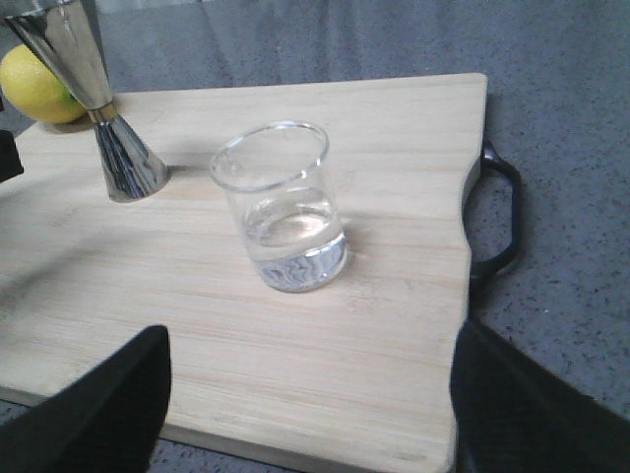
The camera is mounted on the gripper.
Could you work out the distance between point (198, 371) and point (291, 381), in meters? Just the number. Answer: 0.039
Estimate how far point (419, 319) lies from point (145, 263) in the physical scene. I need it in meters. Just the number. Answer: 0.144
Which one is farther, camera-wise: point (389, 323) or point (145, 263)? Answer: point (145, 263)
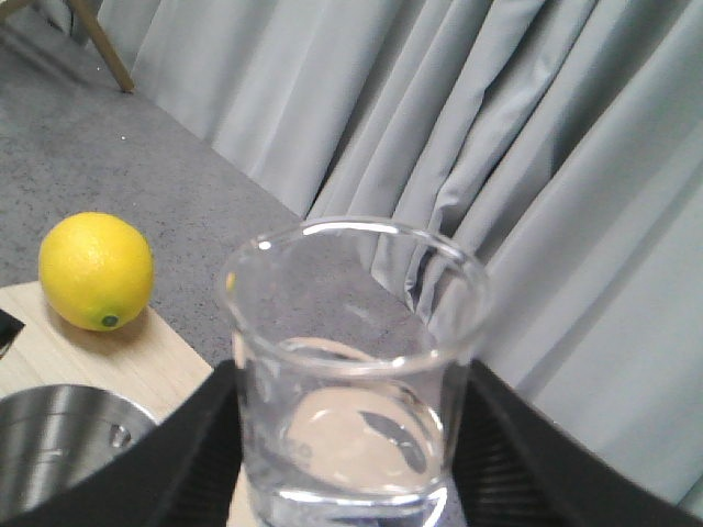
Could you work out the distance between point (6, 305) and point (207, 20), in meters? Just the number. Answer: 0.554
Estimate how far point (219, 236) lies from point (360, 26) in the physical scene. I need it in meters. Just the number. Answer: 0.298
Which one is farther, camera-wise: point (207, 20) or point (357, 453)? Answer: point (207, 20)
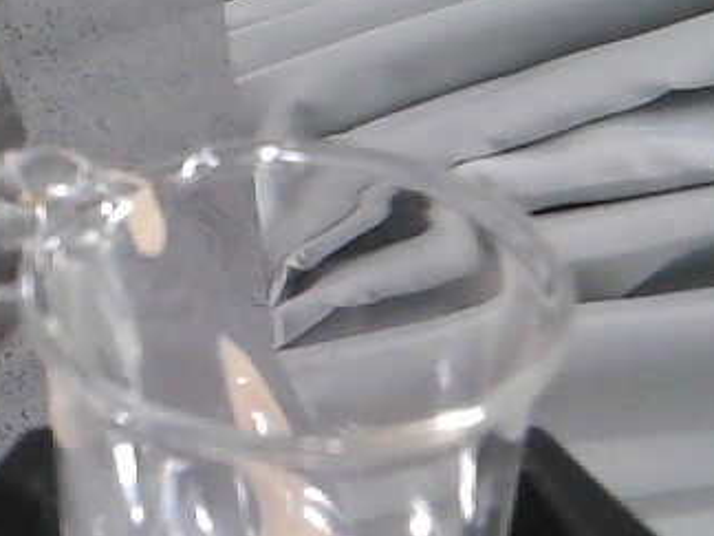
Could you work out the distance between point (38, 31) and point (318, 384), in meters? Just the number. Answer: 0.378
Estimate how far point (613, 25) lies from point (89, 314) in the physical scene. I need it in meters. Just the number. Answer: 0.573
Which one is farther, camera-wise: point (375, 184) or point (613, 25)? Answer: point (613, 25)
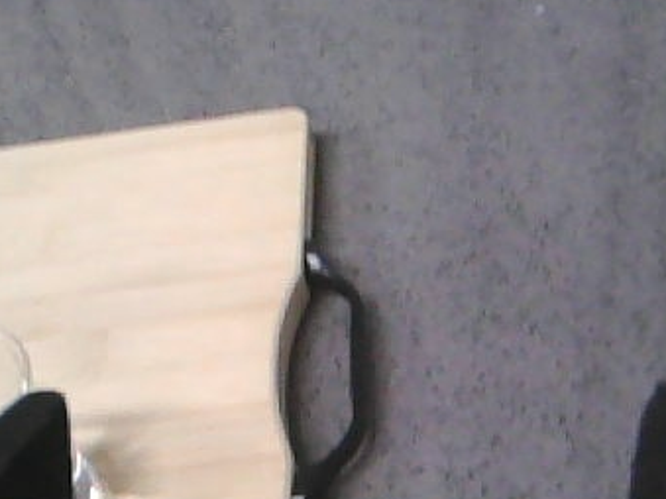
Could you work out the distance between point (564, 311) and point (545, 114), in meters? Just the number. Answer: 0.111
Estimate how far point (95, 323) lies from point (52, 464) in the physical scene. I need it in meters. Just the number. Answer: 0.242
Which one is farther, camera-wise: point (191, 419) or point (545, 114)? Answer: point (545, 114)
